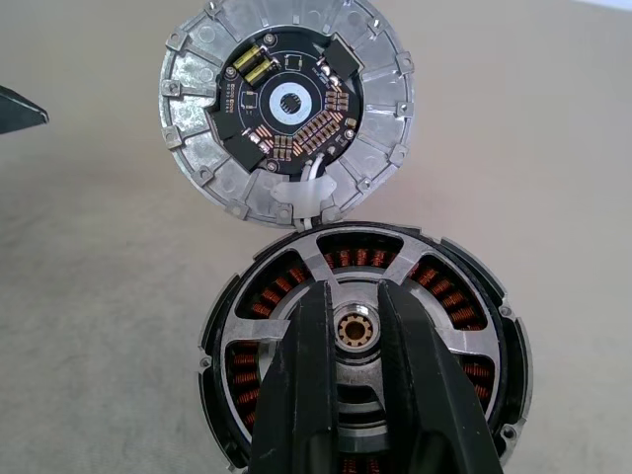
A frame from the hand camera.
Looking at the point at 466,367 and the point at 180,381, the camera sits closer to the point at 466,367.
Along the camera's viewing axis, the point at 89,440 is 15.2 centimetres out.
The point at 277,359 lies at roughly 7.5 centimetres from the camera.
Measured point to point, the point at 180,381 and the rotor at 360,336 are 10.5 centimetres apart.
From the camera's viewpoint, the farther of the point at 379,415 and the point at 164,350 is the point at 164,350.
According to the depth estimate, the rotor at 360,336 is 9.8 centimetres from the camera.
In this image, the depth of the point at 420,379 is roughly 6.8 centimetres.
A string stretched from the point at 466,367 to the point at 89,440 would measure 14.6 centimetres.
